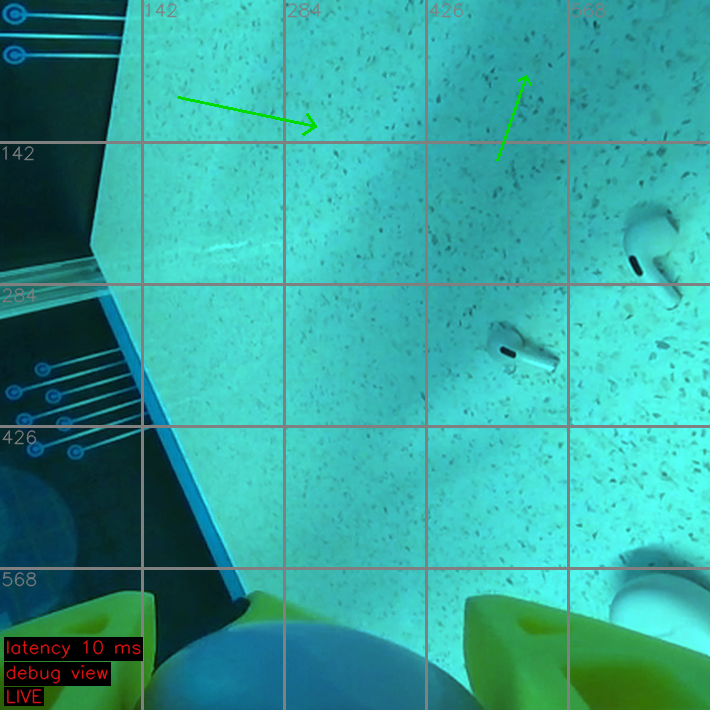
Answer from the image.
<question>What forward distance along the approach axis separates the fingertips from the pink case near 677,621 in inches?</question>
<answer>4.2 inches</answer>
